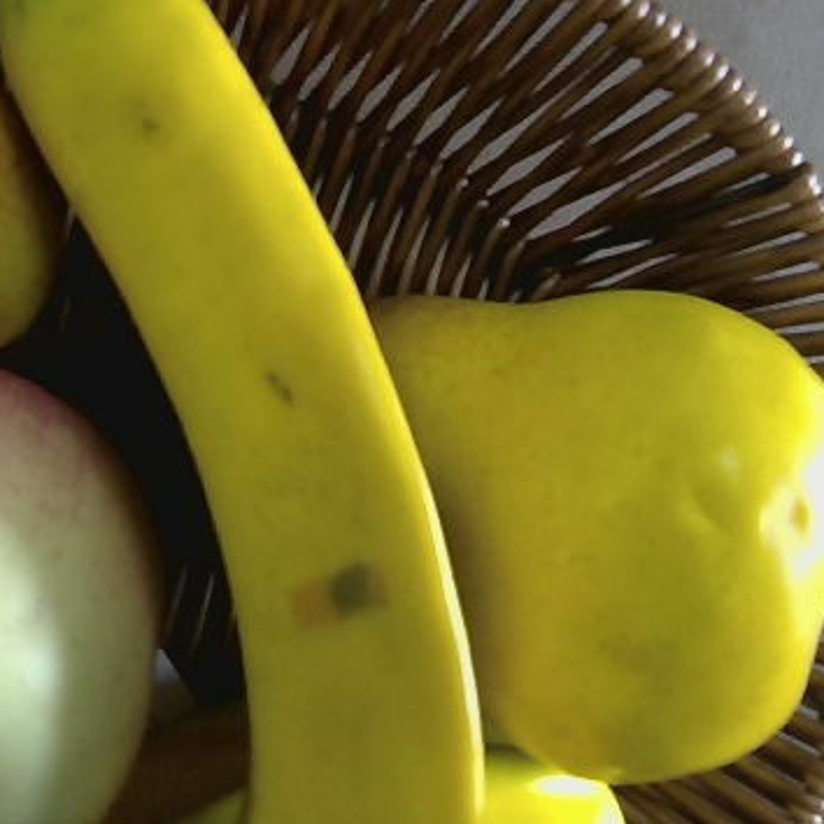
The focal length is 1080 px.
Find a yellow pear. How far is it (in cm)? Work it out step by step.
Location: (641, 529)
Opposite edges: (588, 297), (721, 766)
Size in pixels = sqrt((721 - 588)^2 + (766 - 297)^2) = 487 px
Actual size ≈ 7.1 cm
Distance = focal length * actual size / size in pixels = 1080 * 7.1 / 487 = 15.7 cm
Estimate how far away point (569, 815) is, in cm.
17.4
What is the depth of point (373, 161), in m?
0.20
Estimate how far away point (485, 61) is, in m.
0.18
